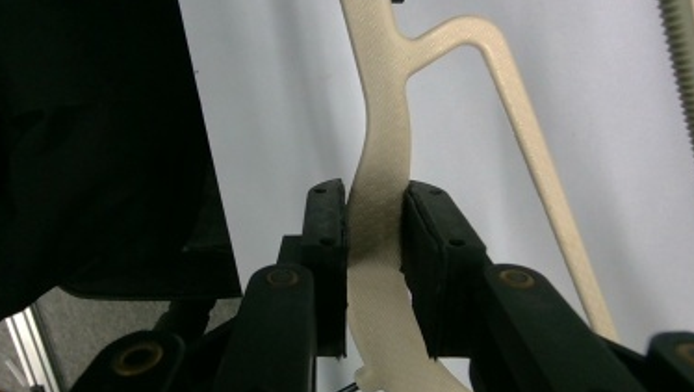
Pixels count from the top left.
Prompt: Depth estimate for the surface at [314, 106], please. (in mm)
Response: The distance between the lens and the surface at [314, 106] is 215 mm.

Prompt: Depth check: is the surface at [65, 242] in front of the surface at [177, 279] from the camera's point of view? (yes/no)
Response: Yes

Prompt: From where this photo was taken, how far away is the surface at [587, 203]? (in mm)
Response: Looking through the camera, the surface at [587, 203] is about 219 mm away.

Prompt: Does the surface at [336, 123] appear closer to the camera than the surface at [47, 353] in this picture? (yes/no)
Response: Yes

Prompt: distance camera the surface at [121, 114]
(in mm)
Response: In this image, the depth of the surface at [121, 114] is roughly 250 mm.

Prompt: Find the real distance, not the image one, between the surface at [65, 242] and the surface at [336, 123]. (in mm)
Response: The 3D distance between the surface at [65, 242] and the surface at [336, 123] comes to 209 mm.

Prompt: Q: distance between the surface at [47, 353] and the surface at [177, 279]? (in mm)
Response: The actual distance between the surface at [47, 353] and the surface at [177, 279] is close to 896 mm.

